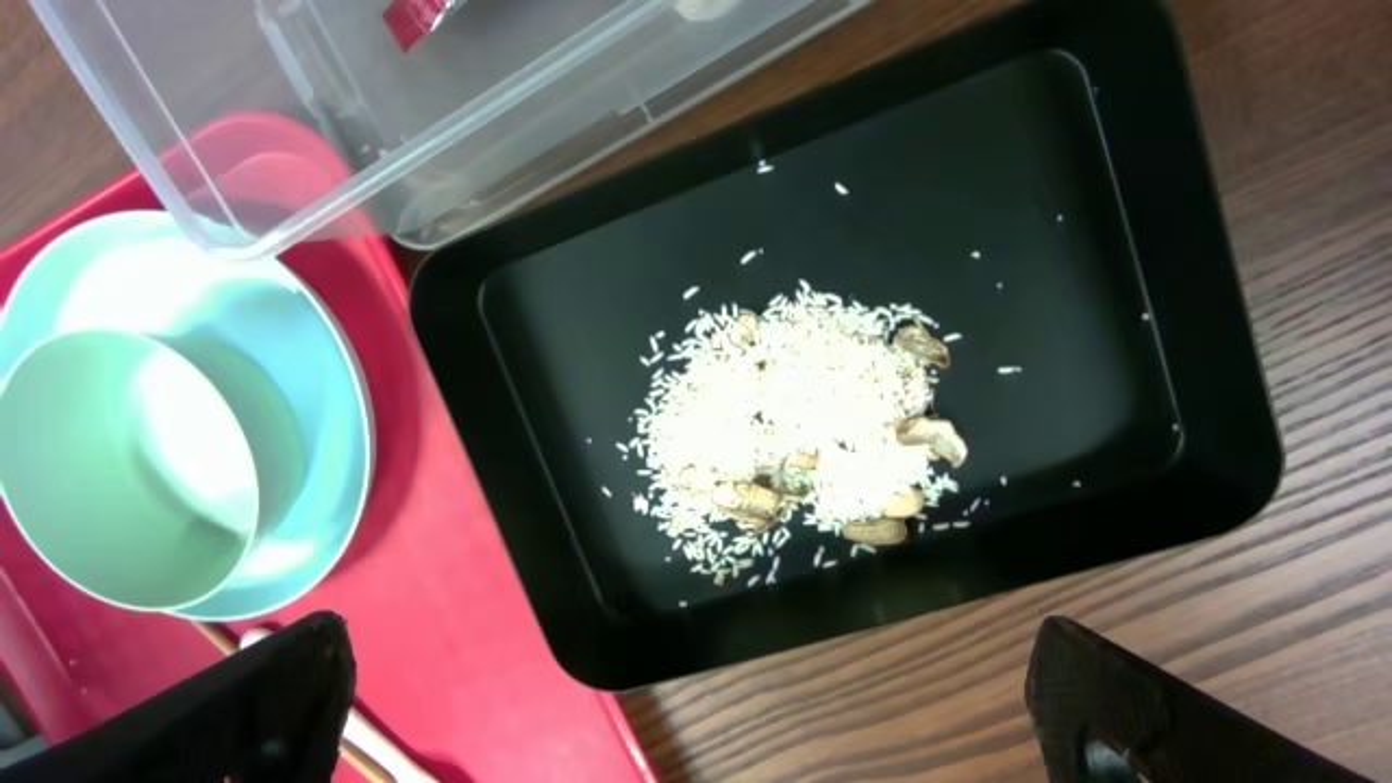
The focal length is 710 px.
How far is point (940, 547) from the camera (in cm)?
28.7
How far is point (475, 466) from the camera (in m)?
0.27
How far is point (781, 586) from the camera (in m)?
0.30
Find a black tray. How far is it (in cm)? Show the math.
Position in the image: (1008, 144)
Edges: (468, 446), (1226, 241)
Size in pixels = √((1226 - 468)² + (446 - 241)²) = 785 px
Real size ≈ 27.1 cm
Depth = focal length · real size / size in pixels = 710 · 27.1 / 785 = 24.5 cm
